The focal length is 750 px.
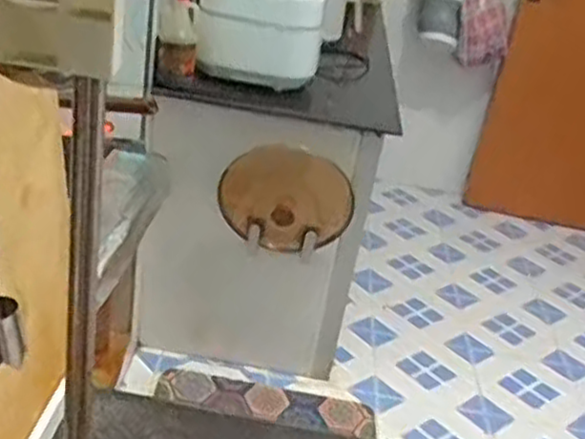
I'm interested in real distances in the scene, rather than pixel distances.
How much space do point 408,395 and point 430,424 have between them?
0.12 m

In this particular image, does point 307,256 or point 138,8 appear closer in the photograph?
point 138,8

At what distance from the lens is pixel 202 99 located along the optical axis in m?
1.75

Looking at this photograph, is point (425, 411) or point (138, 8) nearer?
point (138, 8)

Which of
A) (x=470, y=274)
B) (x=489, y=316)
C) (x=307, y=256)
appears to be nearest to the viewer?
(x=307, y=256)

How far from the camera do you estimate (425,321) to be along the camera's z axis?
2.50 metres

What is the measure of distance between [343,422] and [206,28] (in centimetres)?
106.4

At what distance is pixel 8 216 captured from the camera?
0.62 metres

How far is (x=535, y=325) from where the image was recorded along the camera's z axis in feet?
8.31

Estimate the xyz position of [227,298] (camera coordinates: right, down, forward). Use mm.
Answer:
(-177, 214, 2049)

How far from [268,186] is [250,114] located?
0.659 feet

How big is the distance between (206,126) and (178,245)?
0.36 meters

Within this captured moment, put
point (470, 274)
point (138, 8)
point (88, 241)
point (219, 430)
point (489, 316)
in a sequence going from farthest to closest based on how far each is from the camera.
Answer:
point (470, 274) > point (489, 316) > point (138, 8) > point (219, 430) > point (88, 241)

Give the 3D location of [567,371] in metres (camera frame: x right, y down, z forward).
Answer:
(0.842, 0.467, 2.353)

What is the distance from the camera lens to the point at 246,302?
205.5 centimetres

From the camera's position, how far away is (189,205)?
6.240ft

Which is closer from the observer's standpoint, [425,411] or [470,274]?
[425,411]

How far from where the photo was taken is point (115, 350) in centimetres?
193.8

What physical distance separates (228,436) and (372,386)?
1.46 m

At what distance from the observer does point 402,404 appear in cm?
205.5

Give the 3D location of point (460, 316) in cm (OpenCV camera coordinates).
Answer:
(56.5, 32.6, 256.8)

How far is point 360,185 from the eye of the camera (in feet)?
6.40

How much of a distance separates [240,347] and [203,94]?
75.1 centimetres
